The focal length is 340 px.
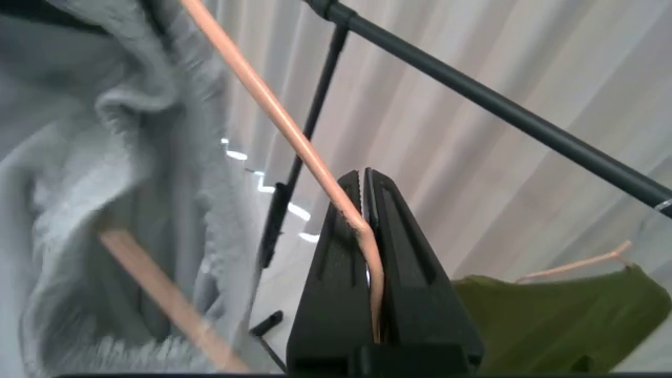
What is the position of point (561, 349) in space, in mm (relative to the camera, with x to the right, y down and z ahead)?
(379, 270, 552)

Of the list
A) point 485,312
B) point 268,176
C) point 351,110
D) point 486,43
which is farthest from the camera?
point 268,176

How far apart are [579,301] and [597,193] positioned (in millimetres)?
554

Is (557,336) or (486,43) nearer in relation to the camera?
(557,336)

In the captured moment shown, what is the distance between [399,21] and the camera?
1085 mm

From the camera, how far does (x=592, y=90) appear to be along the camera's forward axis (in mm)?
845

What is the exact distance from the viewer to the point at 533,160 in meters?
0.979

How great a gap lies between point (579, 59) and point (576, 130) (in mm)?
179

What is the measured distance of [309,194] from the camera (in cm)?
163.8

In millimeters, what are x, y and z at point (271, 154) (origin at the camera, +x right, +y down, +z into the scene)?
(-304, -160, 1698)

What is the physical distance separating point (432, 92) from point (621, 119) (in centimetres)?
50.1

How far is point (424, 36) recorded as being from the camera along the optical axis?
1.059 m

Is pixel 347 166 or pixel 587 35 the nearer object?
pixel 587 35

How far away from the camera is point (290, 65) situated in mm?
1437

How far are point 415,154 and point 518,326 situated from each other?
78.4cm

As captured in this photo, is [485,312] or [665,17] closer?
[485,312]

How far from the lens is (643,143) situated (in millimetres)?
816

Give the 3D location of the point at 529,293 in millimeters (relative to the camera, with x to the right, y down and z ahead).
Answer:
(275, 149, 468)

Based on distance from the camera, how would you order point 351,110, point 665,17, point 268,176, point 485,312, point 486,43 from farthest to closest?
point 268,176, point 351,110, point 486,43, point 665,17, point 485,312

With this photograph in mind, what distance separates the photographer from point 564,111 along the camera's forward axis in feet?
2.935

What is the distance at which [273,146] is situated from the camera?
167.4 centimetres

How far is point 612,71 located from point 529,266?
0.591 meters

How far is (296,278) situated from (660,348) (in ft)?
3.907
